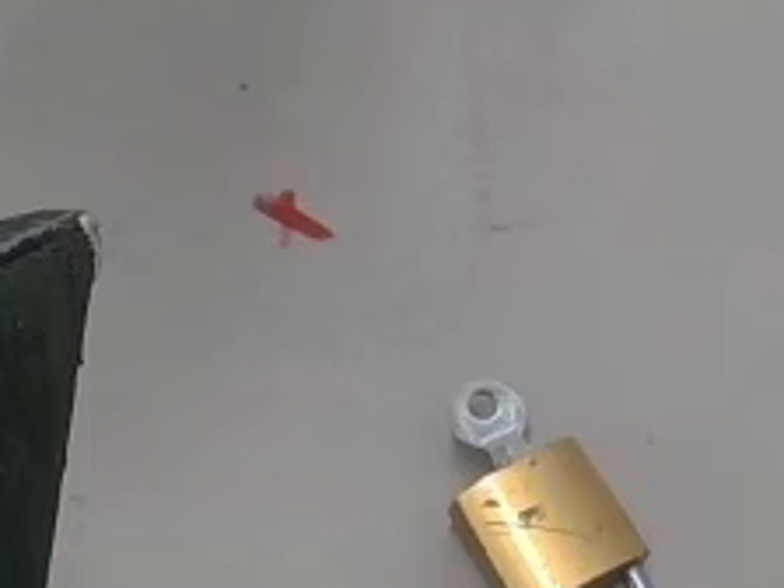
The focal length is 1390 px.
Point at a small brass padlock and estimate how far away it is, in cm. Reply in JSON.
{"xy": [540, 523], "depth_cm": 21.1}
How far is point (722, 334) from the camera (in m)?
0.241
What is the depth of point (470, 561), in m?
0.213
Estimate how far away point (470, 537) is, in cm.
21.3
